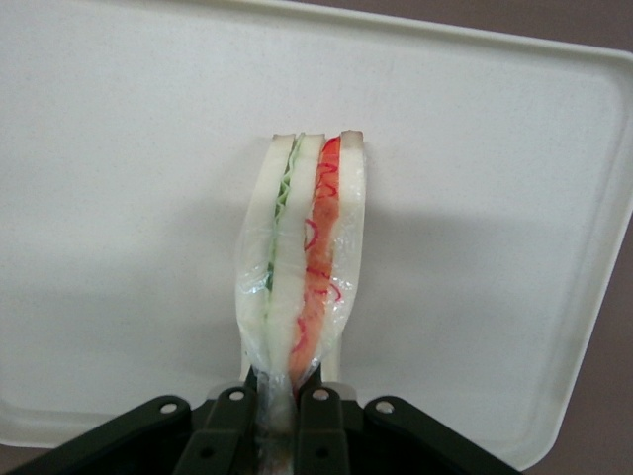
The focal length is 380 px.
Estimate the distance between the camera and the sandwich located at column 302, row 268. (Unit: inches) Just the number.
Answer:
5.7
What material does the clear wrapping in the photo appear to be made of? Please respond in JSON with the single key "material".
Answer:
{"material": "plastic"}
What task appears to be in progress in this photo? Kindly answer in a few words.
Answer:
Picking or placing a wrapped sandwich
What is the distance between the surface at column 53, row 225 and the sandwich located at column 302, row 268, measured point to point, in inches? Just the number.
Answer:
6.3
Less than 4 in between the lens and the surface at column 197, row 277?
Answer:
No
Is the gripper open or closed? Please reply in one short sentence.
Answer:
The gripper is closed around the object it is holding.
